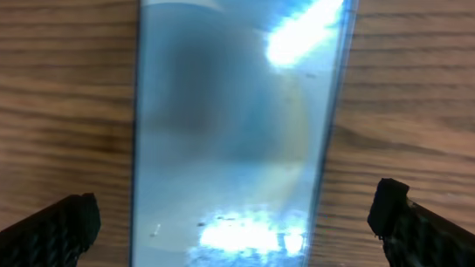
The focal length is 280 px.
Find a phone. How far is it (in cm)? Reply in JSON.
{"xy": [246, 21], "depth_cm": 10.1}
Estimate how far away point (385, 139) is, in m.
0.118
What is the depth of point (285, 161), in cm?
11.2
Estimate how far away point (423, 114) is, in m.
0.116
